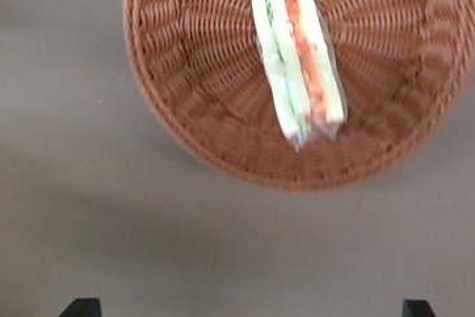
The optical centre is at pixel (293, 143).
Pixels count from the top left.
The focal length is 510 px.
Input: In the camera's frame, with x right, y down, z forward, what is the (x, y, z) position of the sandwich in centimeters?
Output: (0.4, -6.7, 39.0)
